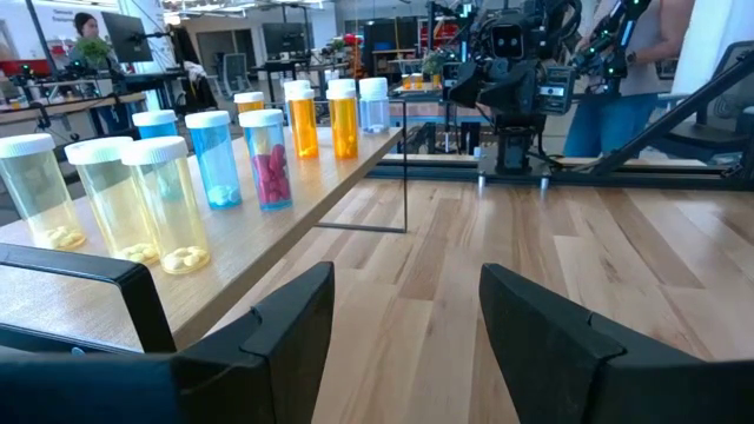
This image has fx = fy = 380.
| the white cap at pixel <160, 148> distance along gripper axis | 6.8cm. |
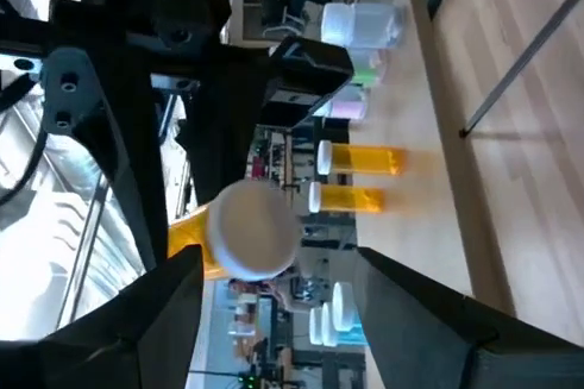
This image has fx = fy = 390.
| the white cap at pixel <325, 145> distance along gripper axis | 19.6cm. |
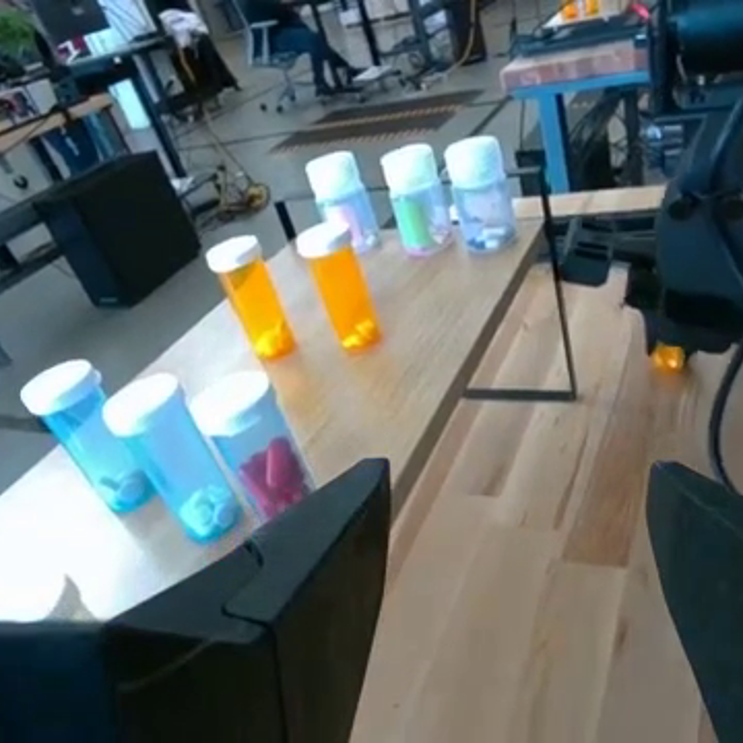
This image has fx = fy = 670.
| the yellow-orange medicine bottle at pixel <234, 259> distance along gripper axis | 23.5cm. |
